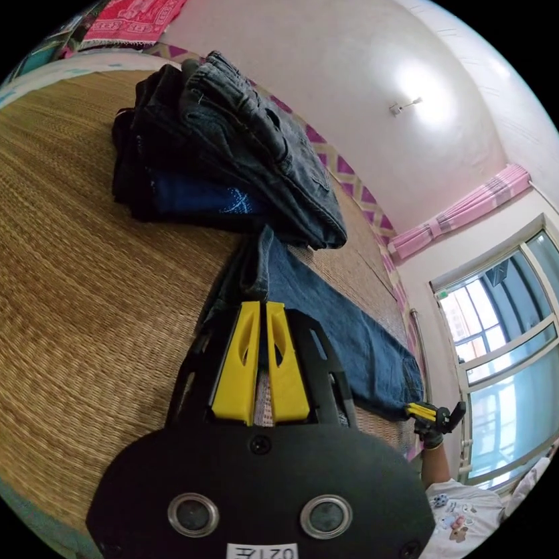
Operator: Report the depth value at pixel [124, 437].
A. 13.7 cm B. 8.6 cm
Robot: B. 8.6 cm
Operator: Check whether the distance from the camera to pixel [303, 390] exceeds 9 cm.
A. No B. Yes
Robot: A. No
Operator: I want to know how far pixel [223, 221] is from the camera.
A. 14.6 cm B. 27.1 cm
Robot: B. 27.1 cm
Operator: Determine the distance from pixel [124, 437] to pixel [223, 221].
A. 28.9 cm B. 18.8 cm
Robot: A. 28.9 cm
